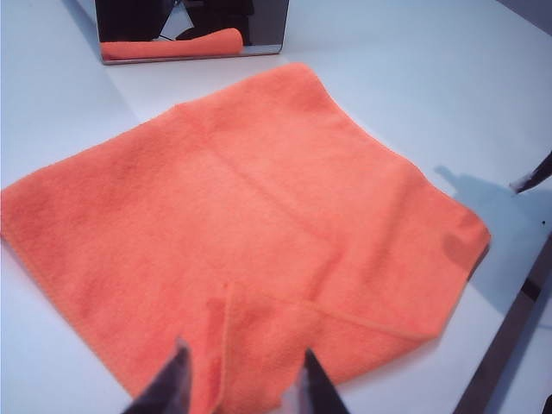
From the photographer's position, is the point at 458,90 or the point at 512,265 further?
the point at 458,90

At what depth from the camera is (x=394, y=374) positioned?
24.6 centimetres

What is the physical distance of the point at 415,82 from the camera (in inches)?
20.04

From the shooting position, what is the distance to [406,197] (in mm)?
349

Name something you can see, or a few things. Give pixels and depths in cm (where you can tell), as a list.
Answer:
- cloth (251,250): 26.5 cm
- mirror (191,26)

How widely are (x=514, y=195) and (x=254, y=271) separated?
0.32m

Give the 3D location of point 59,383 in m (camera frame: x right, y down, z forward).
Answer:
(-0.105, 0.083, 0.185)

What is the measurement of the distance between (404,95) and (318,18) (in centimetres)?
17.0

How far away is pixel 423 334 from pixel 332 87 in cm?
28.3

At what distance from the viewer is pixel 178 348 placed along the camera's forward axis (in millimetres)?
212

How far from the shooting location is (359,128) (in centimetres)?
39.6

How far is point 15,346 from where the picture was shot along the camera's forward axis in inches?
7.38

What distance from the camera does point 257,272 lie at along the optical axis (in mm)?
257

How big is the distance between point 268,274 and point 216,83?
0.21 metres

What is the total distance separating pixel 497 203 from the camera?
40.2 cm

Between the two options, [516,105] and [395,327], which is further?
[516,105]

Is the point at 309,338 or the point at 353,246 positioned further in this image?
the point at 353,246

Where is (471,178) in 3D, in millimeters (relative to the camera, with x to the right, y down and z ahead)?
(197, -31, 412)
